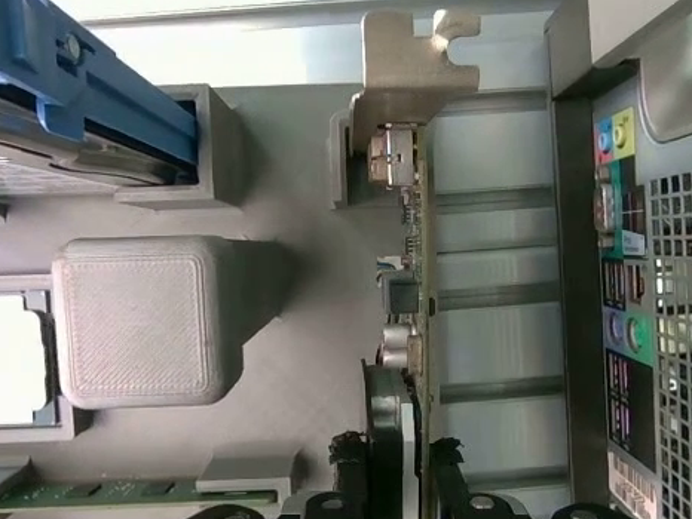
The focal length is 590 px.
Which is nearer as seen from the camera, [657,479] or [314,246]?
[657,479]

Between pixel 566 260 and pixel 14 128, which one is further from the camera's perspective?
pixel 566 260

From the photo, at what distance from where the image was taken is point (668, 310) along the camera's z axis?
0.174 meters

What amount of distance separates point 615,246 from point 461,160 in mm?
70

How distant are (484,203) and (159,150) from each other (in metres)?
0.131

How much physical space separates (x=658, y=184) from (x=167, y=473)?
215 millimetres

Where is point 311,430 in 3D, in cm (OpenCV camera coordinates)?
(-1.4, 7.1, 24.1)

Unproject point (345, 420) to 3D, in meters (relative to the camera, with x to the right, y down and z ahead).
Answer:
(0.000, 0.067, 0.240)

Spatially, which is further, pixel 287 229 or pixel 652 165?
pixel 287 229

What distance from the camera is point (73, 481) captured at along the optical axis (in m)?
0.242

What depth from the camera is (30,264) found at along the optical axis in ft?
0.786

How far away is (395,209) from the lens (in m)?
0.237

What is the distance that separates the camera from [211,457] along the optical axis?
0.242m

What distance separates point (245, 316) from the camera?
5.10 inches

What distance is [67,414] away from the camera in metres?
0.229

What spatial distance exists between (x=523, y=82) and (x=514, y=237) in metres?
0.063

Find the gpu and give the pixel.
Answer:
[415,261]

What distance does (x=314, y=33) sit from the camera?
241mm
